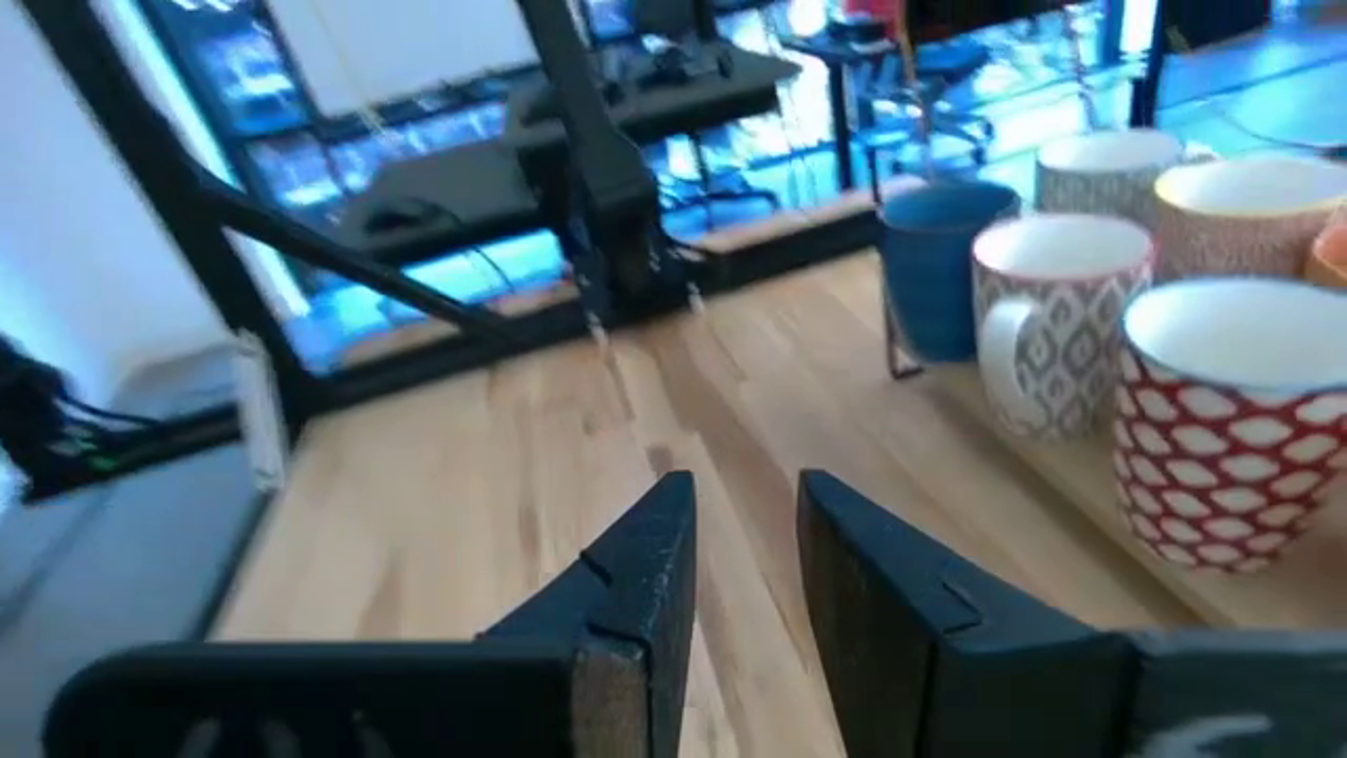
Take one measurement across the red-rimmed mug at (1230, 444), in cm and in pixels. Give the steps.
True span ≈ 12.3 cm
Endpoints: (1230, 278), (1230, 571)
Span in pixels = 571 − 278 = 293 px
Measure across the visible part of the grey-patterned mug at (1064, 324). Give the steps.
True span ≈ 12.2 cm
Endpoints: (1064, 215), (1064, 439)
Span in pixels = 439 − 215 = 224 px
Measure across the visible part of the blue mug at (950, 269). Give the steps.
True span ≈ 12.2 cm
Endpoints: (950, 182), (950, 361)
Span in pixels = 361 − 182 = 179 px
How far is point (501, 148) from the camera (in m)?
1.260
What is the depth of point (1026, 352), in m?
0.341
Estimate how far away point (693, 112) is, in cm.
99.5
